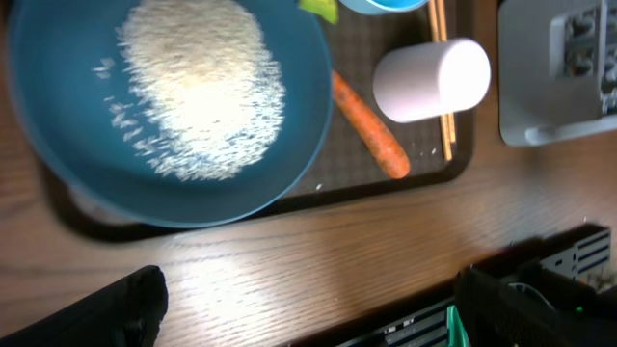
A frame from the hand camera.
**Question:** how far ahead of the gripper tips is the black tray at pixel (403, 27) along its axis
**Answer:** 11.4 inches.

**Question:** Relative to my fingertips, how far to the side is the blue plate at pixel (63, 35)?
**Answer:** Left 6.3 inches.

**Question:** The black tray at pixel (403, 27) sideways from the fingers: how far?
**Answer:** Right 3.8 inches.

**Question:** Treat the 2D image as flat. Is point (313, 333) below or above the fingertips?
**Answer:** Below.

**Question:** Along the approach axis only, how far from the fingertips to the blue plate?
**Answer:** 5.9 inches.

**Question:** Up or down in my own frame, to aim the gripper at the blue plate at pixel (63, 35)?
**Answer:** Up.

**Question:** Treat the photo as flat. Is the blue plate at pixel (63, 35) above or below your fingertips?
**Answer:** Above.

